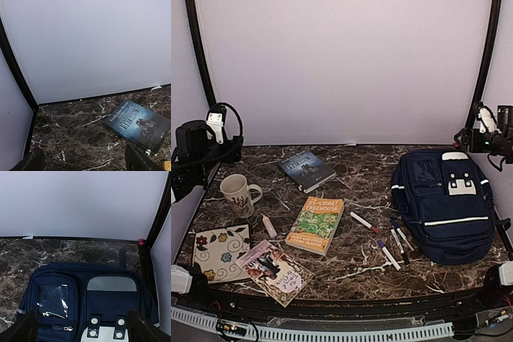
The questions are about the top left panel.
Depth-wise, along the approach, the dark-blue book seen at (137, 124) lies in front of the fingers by 25cm.
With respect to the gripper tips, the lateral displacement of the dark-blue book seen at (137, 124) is 19cm to the right.
